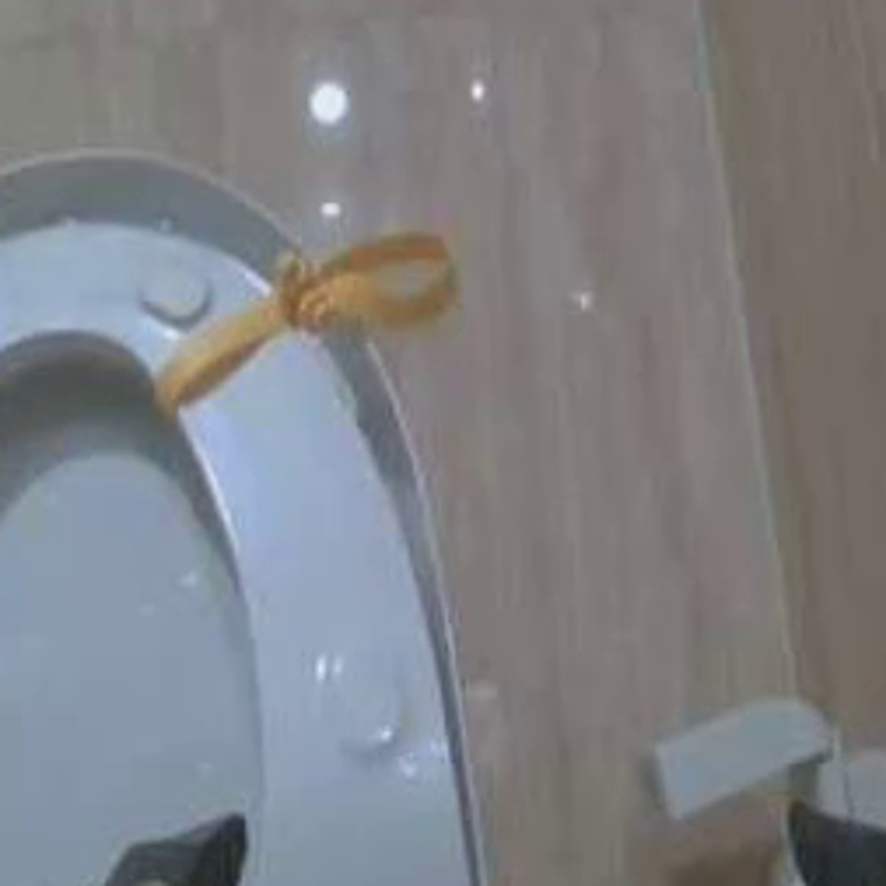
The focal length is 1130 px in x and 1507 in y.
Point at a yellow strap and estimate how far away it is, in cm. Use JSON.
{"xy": [348, 288], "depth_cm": 56.8}
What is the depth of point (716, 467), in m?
0.863
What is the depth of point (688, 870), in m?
0.794
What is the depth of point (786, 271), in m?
0.812
